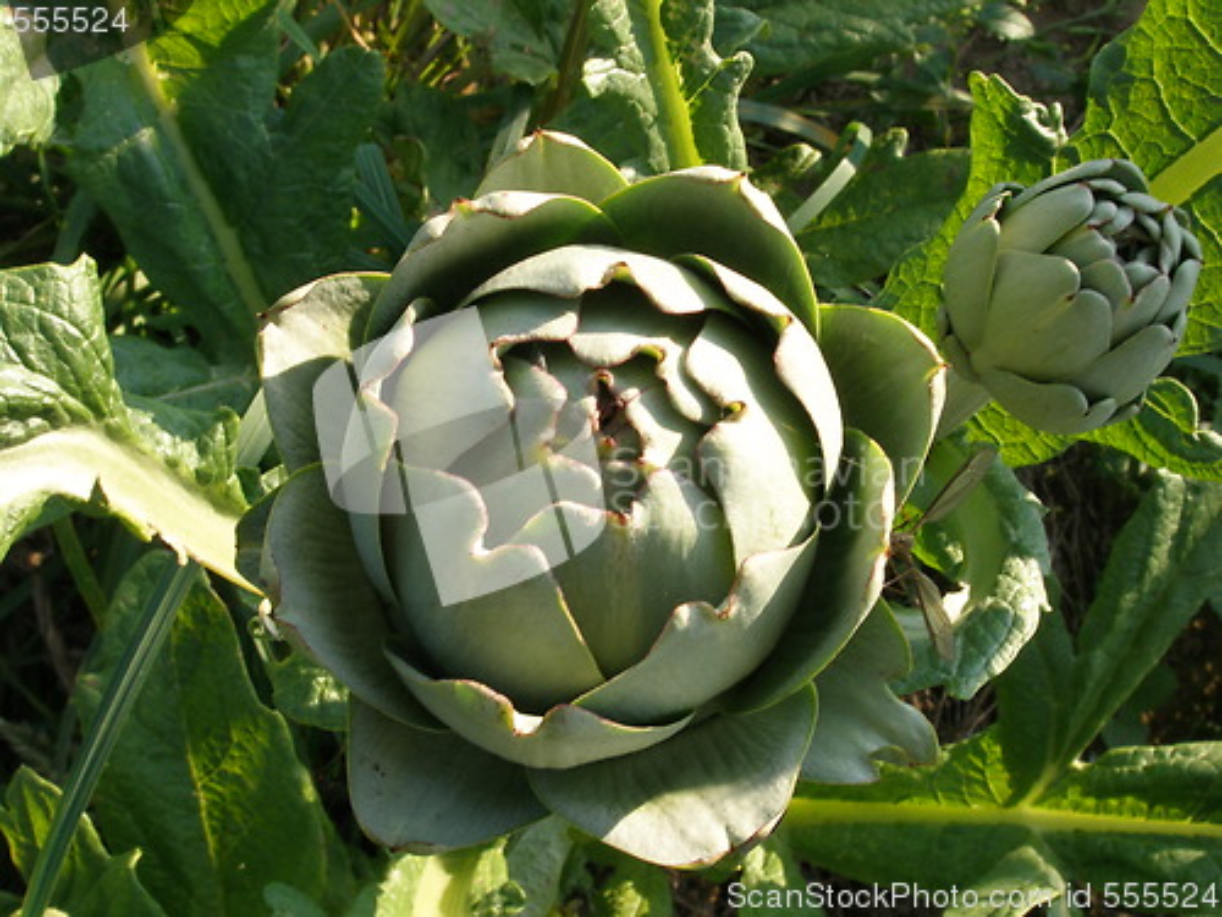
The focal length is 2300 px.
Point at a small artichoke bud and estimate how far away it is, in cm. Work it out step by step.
Position in the image: (1069, 294)
Opposite edges: (998, 402), (1145, 179)
Apparent size = √((1145 - 998)² + (402 - 179)²) = 267 px
Real size ≈ 4.9 cm
Distance = focal length × real size / apparent size = 2300 × 4.9 / 267 = 42.2 cm
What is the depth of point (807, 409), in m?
0.38
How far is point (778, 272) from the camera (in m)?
0.41
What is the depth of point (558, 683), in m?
0.38
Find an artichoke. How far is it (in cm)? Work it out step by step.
Position in the image: (595, 512)
Opposite edges: (521, 150), (673, 864)
Apparent size = √((673 - 521)² + (864 - 150)²) = 730 px
Real size ≈ 12.3 cm
Distance = focal length × real size / apparent size = 2300 × 12.3 / 730 = 38.8 cm
